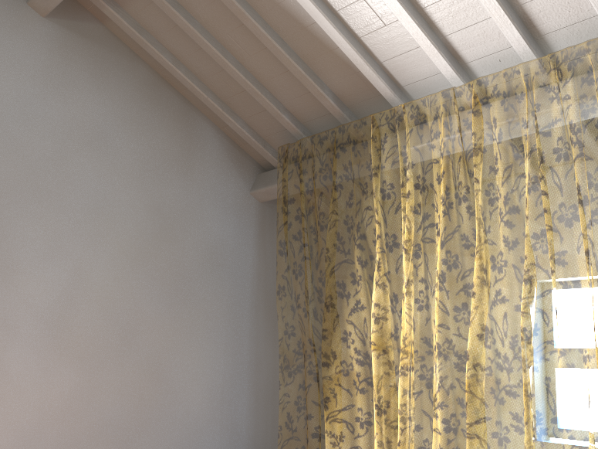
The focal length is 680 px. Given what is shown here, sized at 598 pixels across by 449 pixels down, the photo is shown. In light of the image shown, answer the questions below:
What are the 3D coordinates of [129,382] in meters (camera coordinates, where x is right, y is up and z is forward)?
(-1.09, -1.01, 4.33)

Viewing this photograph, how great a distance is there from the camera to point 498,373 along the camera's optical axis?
39.4 ft

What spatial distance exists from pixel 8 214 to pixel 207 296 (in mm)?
1484

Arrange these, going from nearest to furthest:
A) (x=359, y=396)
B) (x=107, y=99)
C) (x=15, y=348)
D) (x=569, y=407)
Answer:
1. (x=15, y=348)
2. (x=107, y=99)
3. (x=569, y=407)
4. (x=359, y=396)

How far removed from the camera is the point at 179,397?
4565mm

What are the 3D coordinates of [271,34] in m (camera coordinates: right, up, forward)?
(-0.16, 1.11, 4.04)

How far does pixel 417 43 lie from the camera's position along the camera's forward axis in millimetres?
3671

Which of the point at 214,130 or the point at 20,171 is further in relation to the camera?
the point at 214,130

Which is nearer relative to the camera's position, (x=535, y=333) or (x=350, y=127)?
(x=535, y=333)

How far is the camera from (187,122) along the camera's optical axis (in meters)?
4.93

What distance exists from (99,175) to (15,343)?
1.18 m

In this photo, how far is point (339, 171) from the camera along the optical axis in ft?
47.6

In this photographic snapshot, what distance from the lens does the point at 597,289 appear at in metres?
10.1

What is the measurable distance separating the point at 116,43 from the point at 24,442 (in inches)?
103

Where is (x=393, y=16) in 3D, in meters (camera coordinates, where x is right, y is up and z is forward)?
(0.49, 1.09, 3.66)

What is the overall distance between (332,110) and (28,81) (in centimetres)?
188

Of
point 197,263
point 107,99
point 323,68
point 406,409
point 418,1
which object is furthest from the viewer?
point 406,409

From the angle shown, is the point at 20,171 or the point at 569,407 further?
the point at 569,407

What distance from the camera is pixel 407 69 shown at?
12.9 feet

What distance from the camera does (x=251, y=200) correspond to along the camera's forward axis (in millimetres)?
5230

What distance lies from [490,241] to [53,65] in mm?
9779

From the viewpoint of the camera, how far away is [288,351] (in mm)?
15298

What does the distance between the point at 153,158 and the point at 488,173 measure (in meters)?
9.30
